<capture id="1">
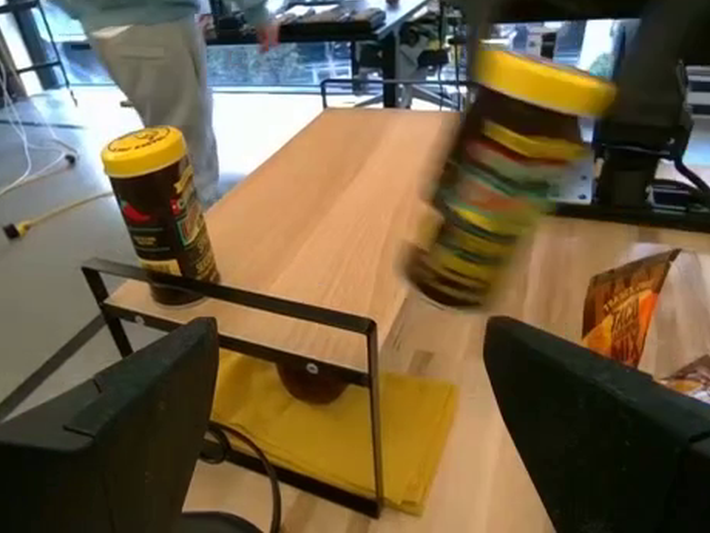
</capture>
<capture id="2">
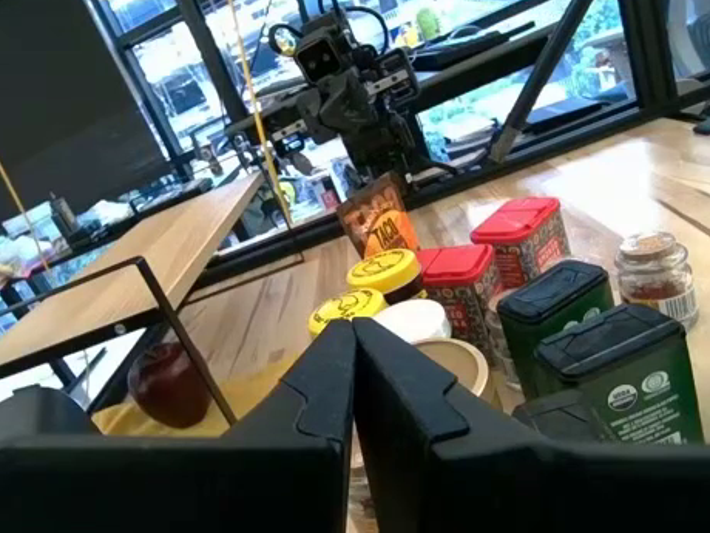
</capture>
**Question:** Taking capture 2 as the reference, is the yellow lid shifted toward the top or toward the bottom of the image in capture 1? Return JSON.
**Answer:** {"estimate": "toward the top"}

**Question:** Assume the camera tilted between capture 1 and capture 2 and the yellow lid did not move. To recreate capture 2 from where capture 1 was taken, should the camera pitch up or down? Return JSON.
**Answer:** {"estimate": "up"}

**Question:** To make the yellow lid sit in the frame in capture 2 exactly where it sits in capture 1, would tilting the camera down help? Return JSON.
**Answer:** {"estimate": "yes"}

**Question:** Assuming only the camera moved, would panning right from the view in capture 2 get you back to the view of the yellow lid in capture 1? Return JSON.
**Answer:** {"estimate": "yes"}

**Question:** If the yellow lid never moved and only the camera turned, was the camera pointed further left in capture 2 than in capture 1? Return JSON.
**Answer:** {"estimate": "yes"}

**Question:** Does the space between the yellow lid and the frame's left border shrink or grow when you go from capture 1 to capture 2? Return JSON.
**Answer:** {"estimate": "grow"}

